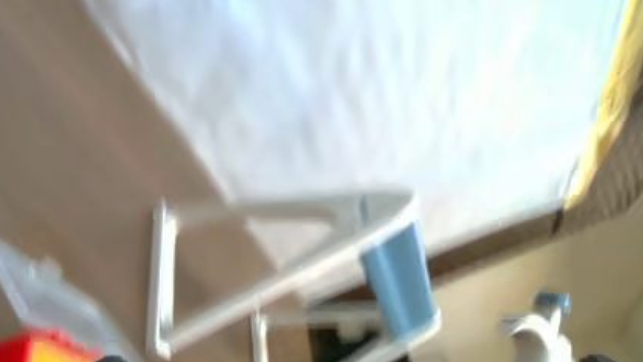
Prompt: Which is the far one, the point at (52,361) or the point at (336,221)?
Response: The point at (336,221).

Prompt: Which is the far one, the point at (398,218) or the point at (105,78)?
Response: The point at (105,78).

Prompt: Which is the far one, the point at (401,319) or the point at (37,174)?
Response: The point at (401,319).

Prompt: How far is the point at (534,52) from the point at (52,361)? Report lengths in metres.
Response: About 0.747 metres.

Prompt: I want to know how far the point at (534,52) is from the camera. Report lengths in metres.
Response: About 0.761 metres.

